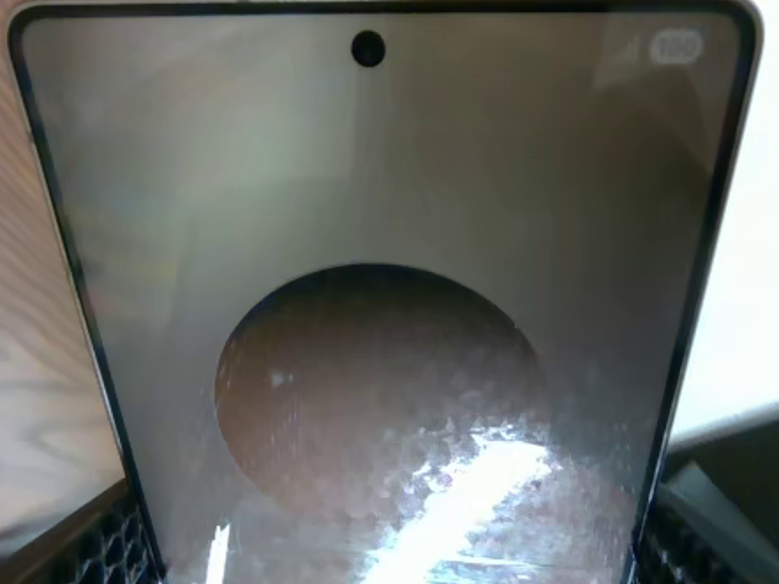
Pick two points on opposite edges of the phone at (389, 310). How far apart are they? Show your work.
Physical size: about 8.3 cm
Opposite edges: (83, 310), (695, 310)
Size in pixels = 695 - 83 = 612 px
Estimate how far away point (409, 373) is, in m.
0.08
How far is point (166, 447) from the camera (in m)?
0.09
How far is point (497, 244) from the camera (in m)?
0.07
